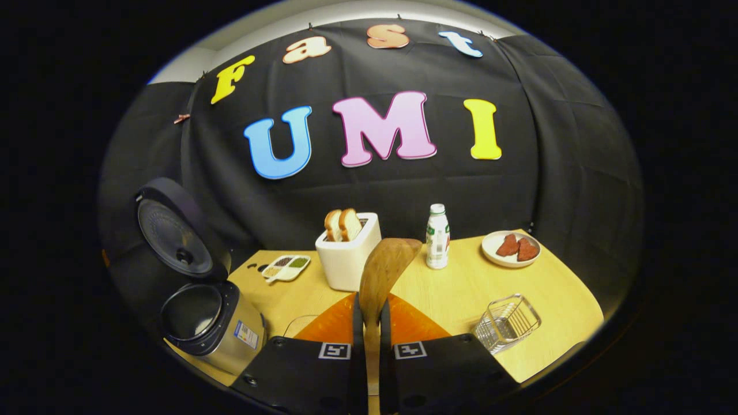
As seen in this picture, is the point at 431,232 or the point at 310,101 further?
the point at 310,101

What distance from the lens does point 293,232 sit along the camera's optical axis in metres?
0.753

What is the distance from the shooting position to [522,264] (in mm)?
356

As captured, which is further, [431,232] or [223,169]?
[223,169]

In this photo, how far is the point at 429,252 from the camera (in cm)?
48.6

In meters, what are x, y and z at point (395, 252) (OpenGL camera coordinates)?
(0.015, -0.028, -0.110)

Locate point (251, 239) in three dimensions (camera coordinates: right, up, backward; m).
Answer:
(-0.582, -0.155, -0.755)

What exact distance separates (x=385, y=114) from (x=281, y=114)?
0.423m

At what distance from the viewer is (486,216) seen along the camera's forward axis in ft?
2.310

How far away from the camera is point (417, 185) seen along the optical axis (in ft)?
2.250

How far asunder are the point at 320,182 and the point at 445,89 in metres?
0.682

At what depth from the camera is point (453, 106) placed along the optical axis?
0.577m

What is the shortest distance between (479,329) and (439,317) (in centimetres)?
10.7

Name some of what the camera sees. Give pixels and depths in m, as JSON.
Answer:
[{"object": "toaster", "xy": [349, 256], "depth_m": 0.400}, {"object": "table", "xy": [462, 288], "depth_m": 0.380}]

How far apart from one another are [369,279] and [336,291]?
0.400m

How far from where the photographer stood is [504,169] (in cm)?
63.6

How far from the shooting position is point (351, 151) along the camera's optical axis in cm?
65.6

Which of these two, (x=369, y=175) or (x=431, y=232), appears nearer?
(x=431, y=232)
